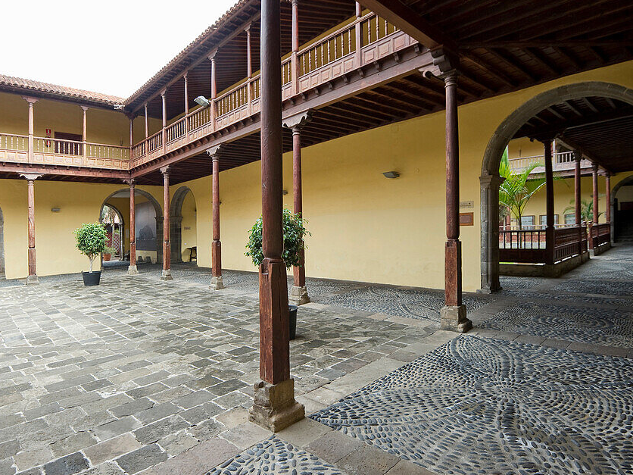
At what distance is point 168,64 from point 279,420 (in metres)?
11.5

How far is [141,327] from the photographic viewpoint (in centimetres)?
590

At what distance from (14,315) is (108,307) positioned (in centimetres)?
165

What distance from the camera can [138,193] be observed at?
60.7ft

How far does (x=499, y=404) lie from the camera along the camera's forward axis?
126 inches

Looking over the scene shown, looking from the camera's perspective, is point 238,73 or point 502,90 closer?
point 502,90

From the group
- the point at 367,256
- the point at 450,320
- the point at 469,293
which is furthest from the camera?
the point at 367,256

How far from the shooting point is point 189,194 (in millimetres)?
18226

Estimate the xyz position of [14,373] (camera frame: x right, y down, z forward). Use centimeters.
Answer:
(-330, 147, 398)

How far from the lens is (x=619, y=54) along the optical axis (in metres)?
6.50

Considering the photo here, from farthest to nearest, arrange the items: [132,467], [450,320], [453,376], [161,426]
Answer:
1. [450,320]
2. [453,376]
3. [161,426]
4. [132,467]

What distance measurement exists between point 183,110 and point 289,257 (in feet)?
45.7

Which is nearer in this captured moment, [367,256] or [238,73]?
[367,256]

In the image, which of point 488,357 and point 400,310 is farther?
point 400,310

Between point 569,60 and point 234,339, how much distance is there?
274 inches

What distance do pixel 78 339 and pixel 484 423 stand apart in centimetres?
518

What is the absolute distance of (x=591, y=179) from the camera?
21.7 metres

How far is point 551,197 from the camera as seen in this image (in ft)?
37.9

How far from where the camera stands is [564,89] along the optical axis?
7.08 metres

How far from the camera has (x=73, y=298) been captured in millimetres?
8823

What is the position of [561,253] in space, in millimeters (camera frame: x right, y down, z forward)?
(7173, 459, 11849)

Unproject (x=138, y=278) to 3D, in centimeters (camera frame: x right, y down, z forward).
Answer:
(-608, 139, 1271)

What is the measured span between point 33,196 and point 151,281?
5.85 meters
